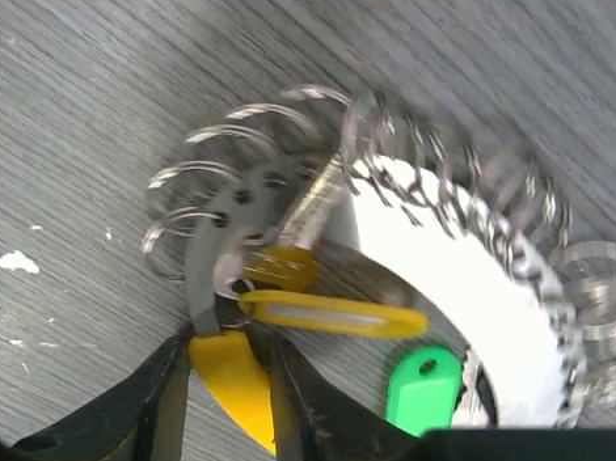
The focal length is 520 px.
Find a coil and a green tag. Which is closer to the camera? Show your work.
Coil: at (514, 199), depth ~ 12.0 cm
Green tag: at (423, 385), depth ~ 14.4 cm
Compare the depths: 12.0 < 14.4
Closer to the camera: coil
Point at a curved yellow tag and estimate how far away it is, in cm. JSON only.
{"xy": [223, 360], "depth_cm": 13.8}
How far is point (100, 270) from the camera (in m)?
0.14
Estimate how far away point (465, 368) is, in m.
0.14
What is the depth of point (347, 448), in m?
0.07
